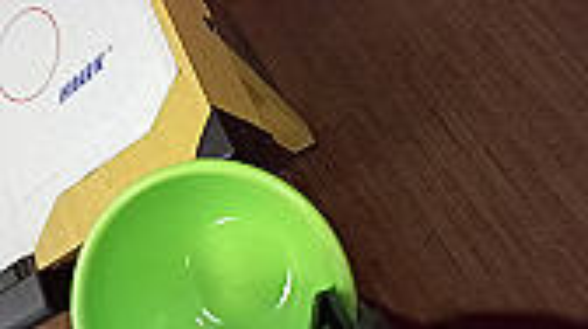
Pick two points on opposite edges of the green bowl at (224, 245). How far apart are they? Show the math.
Physical span: about 13.7 cm
Edges: (85, 245), (337, 245)
Span in the image = 337 - 85 = 252 px
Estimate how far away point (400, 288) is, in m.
0.95
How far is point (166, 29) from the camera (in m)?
0.31
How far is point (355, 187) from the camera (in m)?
1.01
